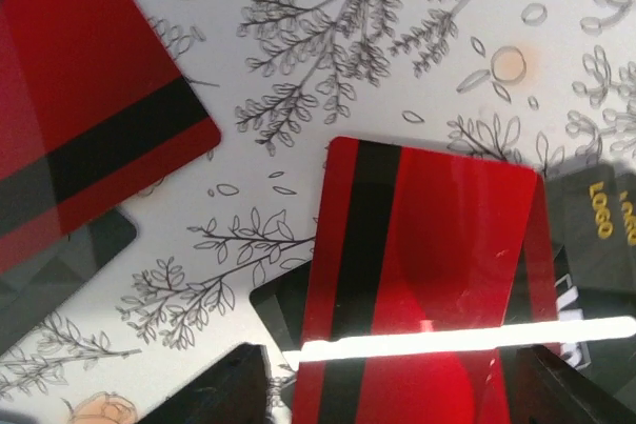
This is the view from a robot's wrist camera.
Q1. Would a rightward sideways sweep of the gripper, in the camera's view, be the direction that could clip the red card located at 75,121?
A1. no

Q2. With pixel x increasing to the right, is the image centre's x minus the red card located at 75,121's x-coordinate positive or negative?
A2. positive

